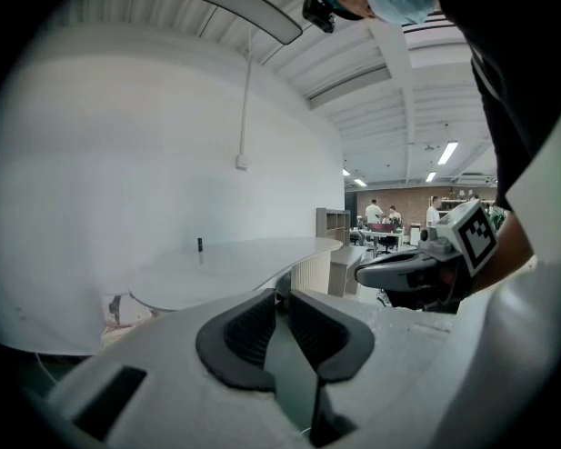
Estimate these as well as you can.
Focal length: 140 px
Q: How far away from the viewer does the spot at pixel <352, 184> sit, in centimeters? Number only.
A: 526.3
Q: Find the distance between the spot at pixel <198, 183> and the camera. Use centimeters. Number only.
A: 74.2
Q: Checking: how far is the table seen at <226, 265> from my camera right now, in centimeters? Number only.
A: 49.2
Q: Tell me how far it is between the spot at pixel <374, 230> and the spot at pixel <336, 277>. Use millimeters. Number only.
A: 3044
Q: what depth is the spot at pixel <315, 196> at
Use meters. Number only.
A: 1.642
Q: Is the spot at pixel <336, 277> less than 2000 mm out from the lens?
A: Yes.
